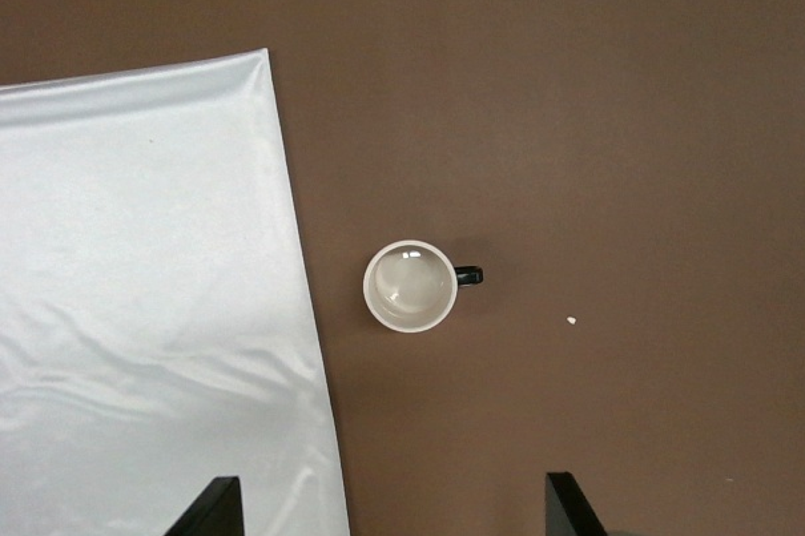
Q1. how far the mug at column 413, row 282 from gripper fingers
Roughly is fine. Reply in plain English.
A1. The distance from the fingertips to the mug at column 413, row 282 is 44 centimetres.

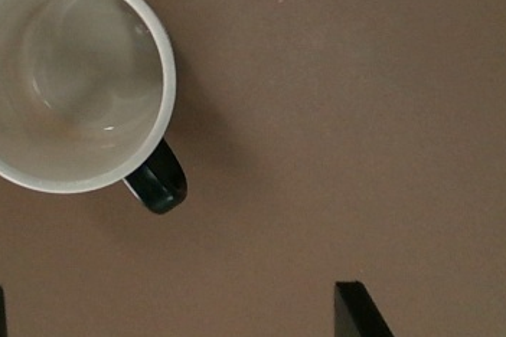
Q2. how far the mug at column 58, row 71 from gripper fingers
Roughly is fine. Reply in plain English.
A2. The distance from the fingertips to the mug at column 58, row 71 is 18 centimetres.

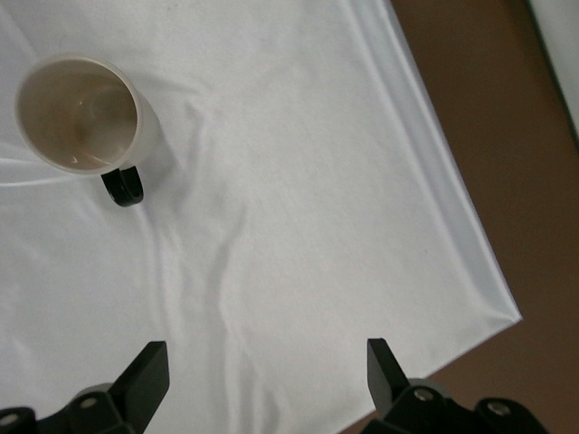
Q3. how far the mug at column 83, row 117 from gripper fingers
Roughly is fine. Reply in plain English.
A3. The distance from the fingertips to the mug at column 83, row 117 is 30 centimetres.

